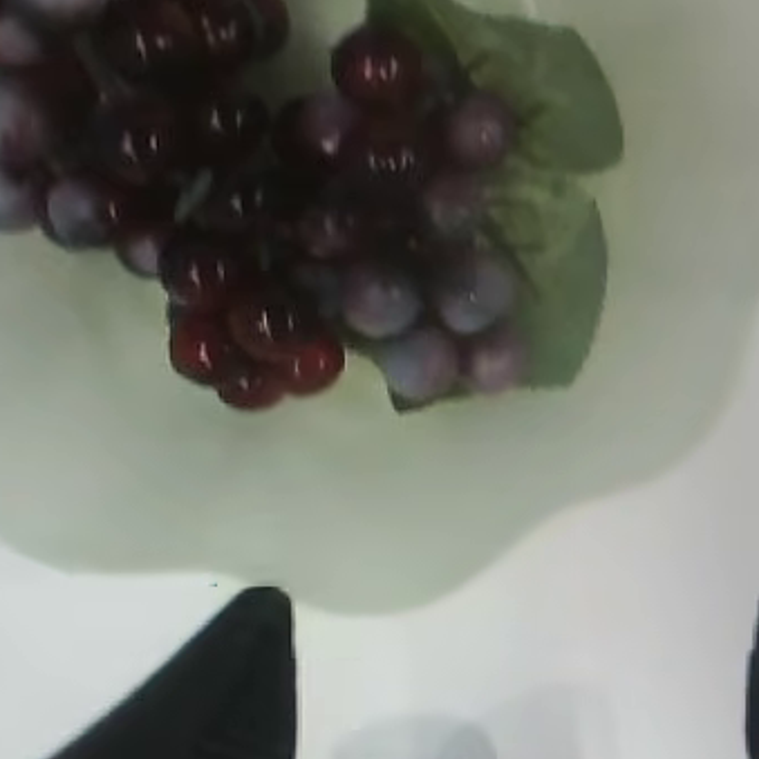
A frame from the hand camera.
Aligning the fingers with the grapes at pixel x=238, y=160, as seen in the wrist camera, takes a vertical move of 31 millimetres up.
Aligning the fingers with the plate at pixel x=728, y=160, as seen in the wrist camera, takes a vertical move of 25 millimetres up.
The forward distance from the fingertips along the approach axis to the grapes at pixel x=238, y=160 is 132 millimetres.
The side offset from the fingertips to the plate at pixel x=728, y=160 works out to 51 millimetres to the right.
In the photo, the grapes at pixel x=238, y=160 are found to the left of the gripper.
